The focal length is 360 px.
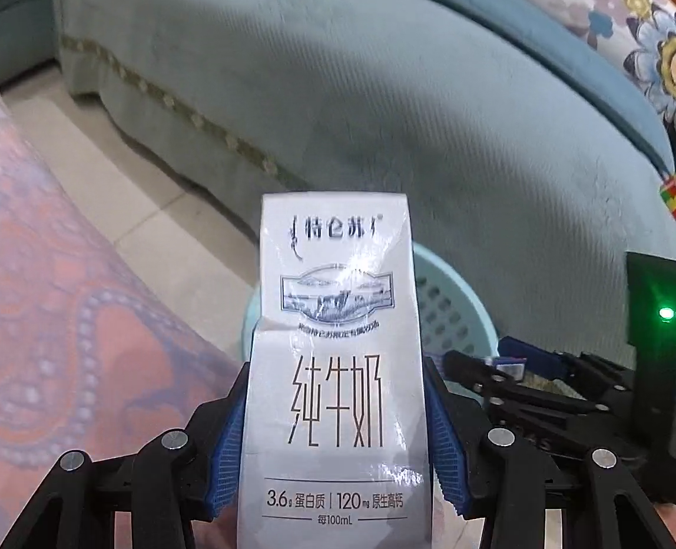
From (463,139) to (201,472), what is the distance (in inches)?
14.02

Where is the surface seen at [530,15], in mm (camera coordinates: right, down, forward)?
(385, -522, 509)

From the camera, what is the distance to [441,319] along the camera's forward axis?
44.0 centimetres

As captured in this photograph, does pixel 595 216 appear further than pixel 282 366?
Yes

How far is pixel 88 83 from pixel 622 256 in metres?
1.100

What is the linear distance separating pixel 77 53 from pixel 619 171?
113.9cm

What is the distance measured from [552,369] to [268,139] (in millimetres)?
431

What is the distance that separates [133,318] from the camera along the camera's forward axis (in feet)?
0.421

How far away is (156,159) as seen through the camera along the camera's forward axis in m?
0.705

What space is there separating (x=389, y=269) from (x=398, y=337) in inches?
0.88

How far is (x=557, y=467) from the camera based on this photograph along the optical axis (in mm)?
65

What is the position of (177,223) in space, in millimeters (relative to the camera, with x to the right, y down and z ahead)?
(-305, -98, 639)

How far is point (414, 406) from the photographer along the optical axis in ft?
0.320

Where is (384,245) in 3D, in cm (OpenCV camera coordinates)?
(1.5, -1.0, 11.9)

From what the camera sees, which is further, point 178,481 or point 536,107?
point 536,107

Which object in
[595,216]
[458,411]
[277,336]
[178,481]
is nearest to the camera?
[178,481]

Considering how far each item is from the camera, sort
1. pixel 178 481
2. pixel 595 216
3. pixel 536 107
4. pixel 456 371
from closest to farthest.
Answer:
pixel 178 481
pixel 456 371
pixel 595 216
pixel 536 107

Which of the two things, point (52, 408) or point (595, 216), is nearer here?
point (52, 408)

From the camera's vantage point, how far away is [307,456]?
9.0 cm

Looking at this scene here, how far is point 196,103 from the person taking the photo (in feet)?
1.621

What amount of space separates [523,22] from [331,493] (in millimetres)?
764

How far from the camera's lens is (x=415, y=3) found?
461 mm

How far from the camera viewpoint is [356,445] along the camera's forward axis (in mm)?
92
